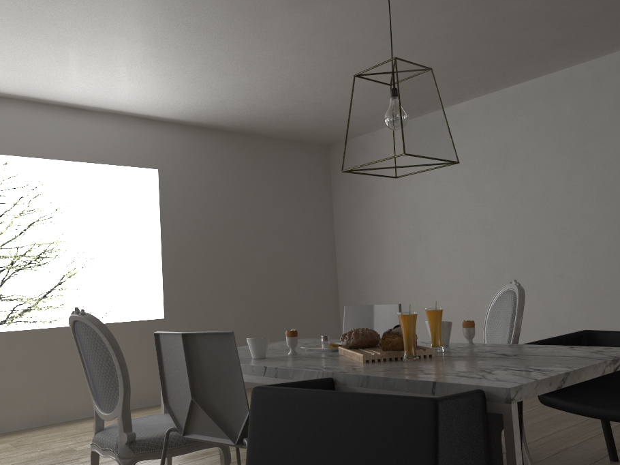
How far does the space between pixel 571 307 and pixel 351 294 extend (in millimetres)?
2296

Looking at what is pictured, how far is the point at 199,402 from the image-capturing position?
1.78 meters

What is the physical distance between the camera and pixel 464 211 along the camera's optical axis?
5.18 metres

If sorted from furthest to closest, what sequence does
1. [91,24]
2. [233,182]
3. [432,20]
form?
1. [233,182]
2. [432,20]
3. [91,24]

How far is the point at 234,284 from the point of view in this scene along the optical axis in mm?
5511

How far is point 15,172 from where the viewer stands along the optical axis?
4.78 metres

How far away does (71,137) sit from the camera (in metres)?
4.69

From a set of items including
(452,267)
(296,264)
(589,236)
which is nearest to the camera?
(589,236)

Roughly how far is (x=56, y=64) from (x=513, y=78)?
130 inches

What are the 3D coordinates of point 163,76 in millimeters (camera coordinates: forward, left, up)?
(4178, 1006, 1077)

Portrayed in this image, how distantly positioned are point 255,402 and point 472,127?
4.06 meters

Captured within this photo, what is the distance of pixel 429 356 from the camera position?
212 cm

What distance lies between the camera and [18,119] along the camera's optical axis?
4448 mm

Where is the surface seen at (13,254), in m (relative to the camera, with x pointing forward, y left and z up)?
(4.70, 2.31, -0.17)

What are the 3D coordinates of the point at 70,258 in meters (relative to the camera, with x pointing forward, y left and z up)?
(4.98, 1.97, -0.21)

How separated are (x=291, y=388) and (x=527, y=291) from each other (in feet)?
11.9

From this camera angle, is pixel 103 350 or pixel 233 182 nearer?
pixel 103 350

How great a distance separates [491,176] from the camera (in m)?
4.99

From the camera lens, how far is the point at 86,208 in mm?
5111

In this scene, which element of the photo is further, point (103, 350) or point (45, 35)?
point (45, 35)

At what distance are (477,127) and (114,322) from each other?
340 cm

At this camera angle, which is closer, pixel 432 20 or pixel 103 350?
pixel 103 350

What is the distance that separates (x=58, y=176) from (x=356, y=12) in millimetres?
2930
